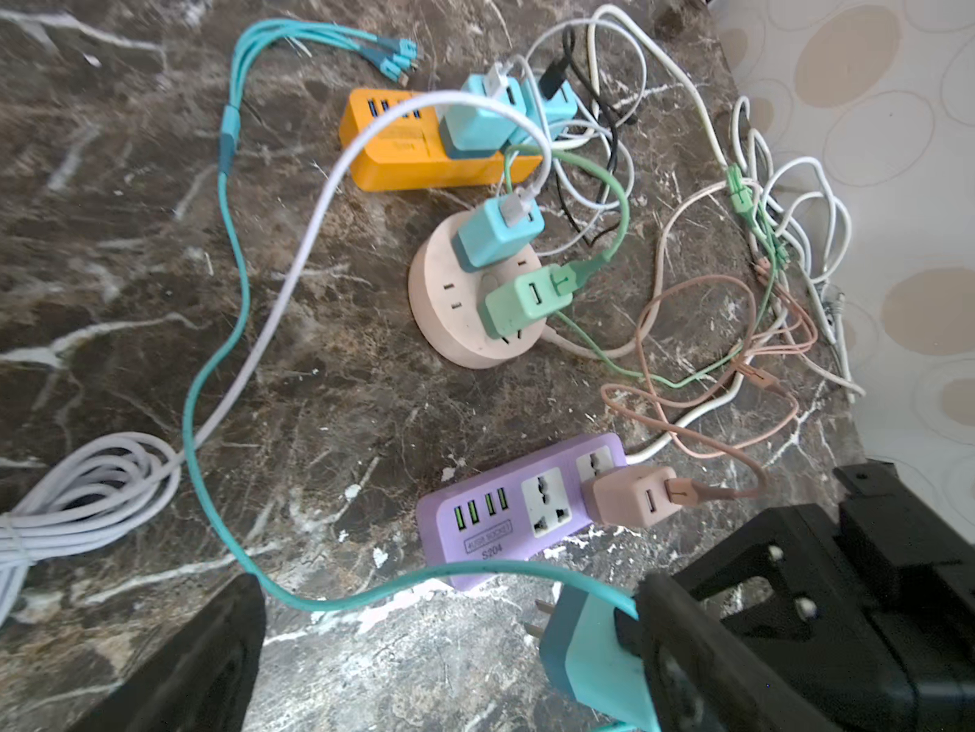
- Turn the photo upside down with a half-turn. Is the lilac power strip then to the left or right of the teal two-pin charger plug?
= right
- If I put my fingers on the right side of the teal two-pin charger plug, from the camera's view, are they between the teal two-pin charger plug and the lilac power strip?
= no
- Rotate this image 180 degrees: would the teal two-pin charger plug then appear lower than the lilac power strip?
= no
